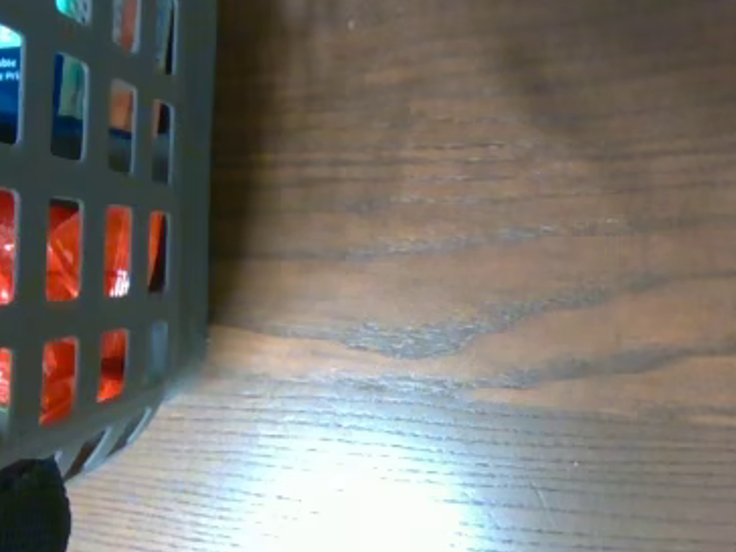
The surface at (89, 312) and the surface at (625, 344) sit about 167 millimeters from each other.
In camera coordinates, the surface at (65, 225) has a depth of 185 millimeters.
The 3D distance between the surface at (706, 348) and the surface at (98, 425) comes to 188 millimeters.
